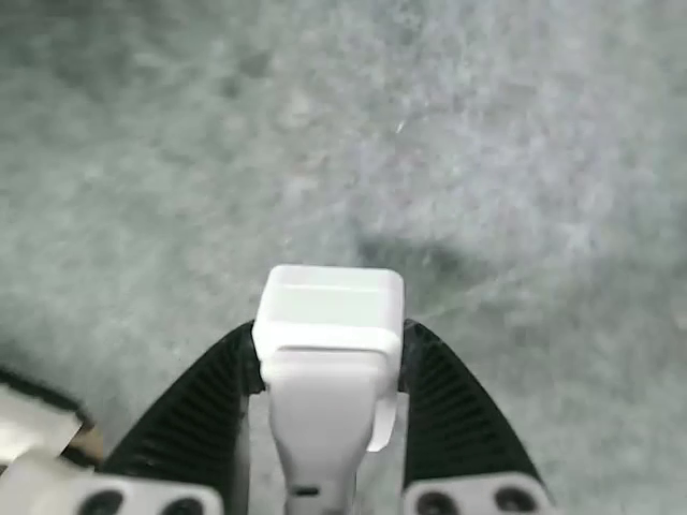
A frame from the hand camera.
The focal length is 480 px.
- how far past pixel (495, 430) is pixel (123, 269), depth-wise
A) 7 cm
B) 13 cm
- A) 7 cm
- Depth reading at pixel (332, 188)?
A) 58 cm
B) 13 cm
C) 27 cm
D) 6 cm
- B) 13 cm
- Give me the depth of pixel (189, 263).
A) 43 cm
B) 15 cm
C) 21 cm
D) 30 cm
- B) 15 cm
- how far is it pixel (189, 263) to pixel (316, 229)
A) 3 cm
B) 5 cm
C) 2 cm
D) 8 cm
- B) 5 cm
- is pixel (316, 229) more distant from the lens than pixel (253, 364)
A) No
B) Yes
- B) Yes
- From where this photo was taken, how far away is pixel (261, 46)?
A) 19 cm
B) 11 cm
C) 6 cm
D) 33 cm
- B) 11 cm
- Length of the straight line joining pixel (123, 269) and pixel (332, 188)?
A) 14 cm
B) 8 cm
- B) 8 cm
